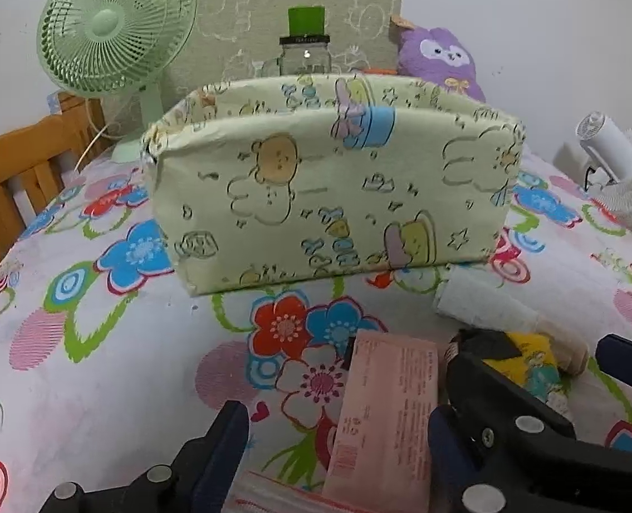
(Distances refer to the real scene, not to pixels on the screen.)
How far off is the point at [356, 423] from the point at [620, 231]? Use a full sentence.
The point at [620, 231] and the point at [356, 423] sit about 14.1 in from each other.
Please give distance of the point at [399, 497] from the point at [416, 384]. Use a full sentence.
Between the point at [399, 497] and the point at [416, 384], the distance is 1.9 in.
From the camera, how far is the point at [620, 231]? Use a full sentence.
From the viewpoint of this photo, the point at [620, 231] is 10.3 in away.
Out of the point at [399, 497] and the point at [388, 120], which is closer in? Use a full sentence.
Measured from the camera, the closer of the point at [399, 497] and the point at [388, 120] is the point at [399, 497].
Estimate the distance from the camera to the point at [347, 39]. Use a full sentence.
The estimated depth of the point at [347, 39] from the camera is 21.0 in.
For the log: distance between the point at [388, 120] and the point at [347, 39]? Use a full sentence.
The distance separating the point at [388, 120] and the point at [347, 39] is roughly 20.4 in.
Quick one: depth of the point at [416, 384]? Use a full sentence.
The point at [416, 384] lies at roughly 5.1 in from the camera.
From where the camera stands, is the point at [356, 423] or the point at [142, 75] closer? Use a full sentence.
Between the point at [356, 423] and the point at [142, 75], the lens is nearest to the point at [356, 423].
